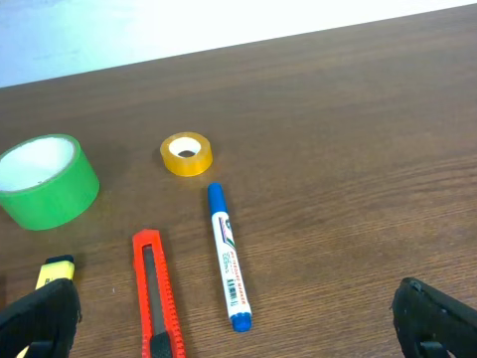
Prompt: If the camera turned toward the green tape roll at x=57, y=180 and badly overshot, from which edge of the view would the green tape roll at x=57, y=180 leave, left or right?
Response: Right.

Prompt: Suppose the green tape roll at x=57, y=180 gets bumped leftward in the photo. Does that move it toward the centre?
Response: No.

